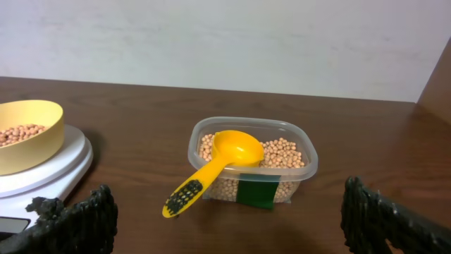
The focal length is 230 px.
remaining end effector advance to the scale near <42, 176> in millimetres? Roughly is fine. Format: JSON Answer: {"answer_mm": 147}
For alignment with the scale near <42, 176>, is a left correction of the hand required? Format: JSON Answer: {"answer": true}
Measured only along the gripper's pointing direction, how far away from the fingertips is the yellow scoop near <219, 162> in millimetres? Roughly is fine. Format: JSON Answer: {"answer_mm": 136}
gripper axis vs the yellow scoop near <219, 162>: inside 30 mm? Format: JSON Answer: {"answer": false}
